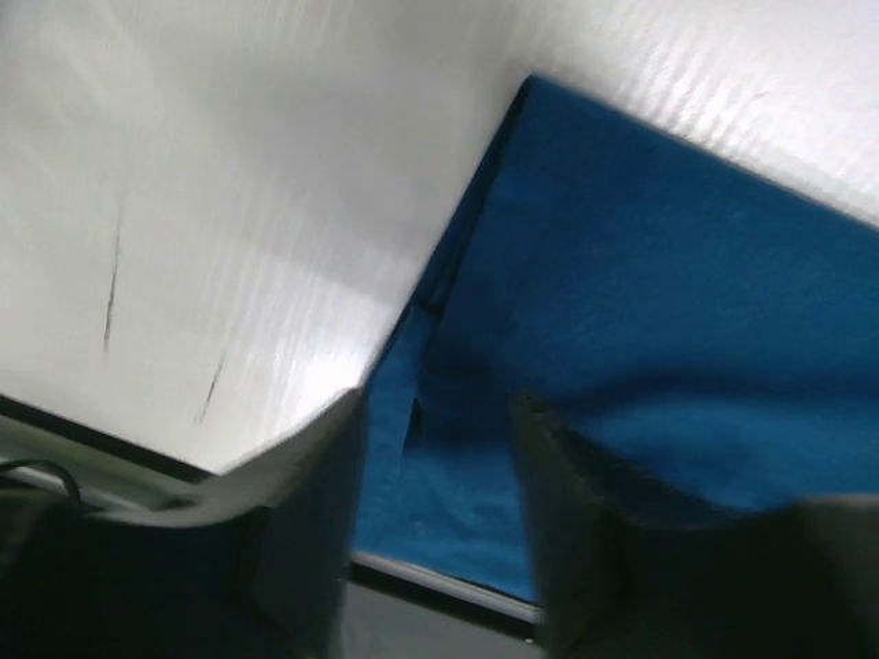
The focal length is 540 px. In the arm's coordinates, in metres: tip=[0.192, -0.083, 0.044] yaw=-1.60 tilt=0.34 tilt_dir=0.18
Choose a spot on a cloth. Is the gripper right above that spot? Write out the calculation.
Cloth: at (621, 278)
Where the gripper would land: (437, 346)
Gap right in the picture ~ 0.054 m
Gap up in the picture ~ 0.026 m
Picture right, in the arm's axes = (cos(yaw), sin(yaw)) = (cos(-1.60), sin(-1.60)) = (-0.029, -1.000)
Picture up, in the arm's axes = (-sin(yaw), cos(yaw)) = (1.000, -0.029)
Move = gap right * picture right + gap up * picture up = 0.054 * (-0.029, -1.000) + 0.026 * (1.000, -0.029) = (0.024, -0.055) m
New position = tip + move = (0.192, -0.083) + (0.024, -0.055) = (0.216, -0.138) m
Distance to move = sqrt(0.024**2 + (-0.055)**2) = 0.060 m
Lined up (within 0.02 m)? 0.060 >= 0.02, so no
